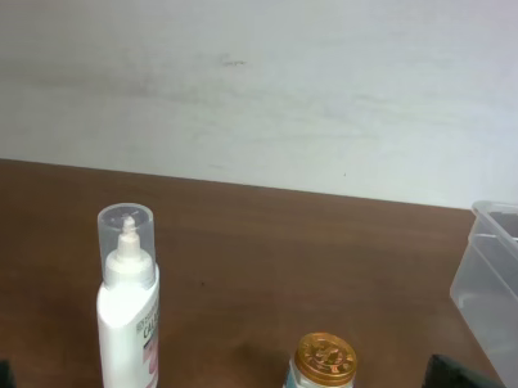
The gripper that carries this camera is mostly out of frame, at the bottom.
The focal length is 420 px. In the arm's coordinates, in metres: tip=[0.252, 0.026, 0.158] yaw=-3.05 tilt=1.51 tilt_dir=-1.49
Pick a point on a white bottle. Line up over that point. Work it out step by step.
White bottle: at (129, 289)
Where the gripper would land: below the image
Error right in the image ≈ -0.045 m
Error up in the image ≈ 0.116 m
Image right, in the arm's axes = (cos(yaw), sin(yaw)) = (cos(-3.05), sin(-3.05)) = (-0.996, -0.091)
Image up, in the arm's axes = (-sin(yaw), cos(yaw)) = (0.091, -0.996)
Move = error right × image right + error up × image up = -0.045 × (-0.996, -0.091) + 0.116 × (0.091, -0.996) = (0.055, -0.111) m
Target = tip + move = (0.252, 0.026) + (0.055, -0.111) = (0.307, -0.085) m
Distance to move = √(0.055² + (-0.111)²) = 0.124 m
Lined up before the move (within 0.02 m)? 0.124 ≥ 0.02, so no
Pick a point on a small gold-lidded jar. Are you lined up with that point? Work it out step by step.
Small gold-lidded jar: at (318, 387)
Where the gripper would land: below the image
Error right in the image ≈ 0.074 m
Error up in the image ≈ 0.116 m
Image right, in the arm's axes = (cos(yaw), sin(yaw)) = (cos(-3.05), sin(-3.05)) = (-0.996, -0.091)
Image up, in the arm's axes = (-sin(yaw), cos(yaw)) = (0.091, -0.996)
Move = error right × image right + error up × image up = 0.074 × (-0.996, -0.091) + 0.116 × (0.091, -0.996) = (-0.063, -0.122) m
Target = tip + move = (0.252, 0.026) + (-0.063, -0.122) = (0.189, -0.096) m
Distance to move = √((-0.063)² + (-0.122)²) = 0.137 m
Lined up (within 0.02 m)? 0.137 ≥ 0.02, so no
